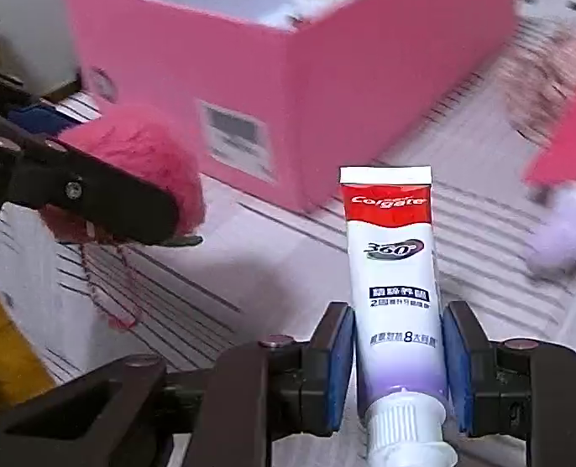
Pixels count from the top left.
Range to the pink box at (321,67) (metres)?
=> 0.295 metres
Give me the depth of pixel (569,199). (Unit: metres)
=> 0.283 metres
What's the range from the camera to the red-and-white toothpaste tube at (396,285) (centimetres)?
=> 14.8 centimetres
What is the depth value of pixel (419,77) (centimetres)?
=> 37.6 centimetres
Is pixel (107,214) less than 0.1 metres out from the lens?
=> No
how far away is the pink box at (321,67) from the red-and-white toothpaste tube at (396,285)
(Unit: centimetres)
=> 17.4 centimetres
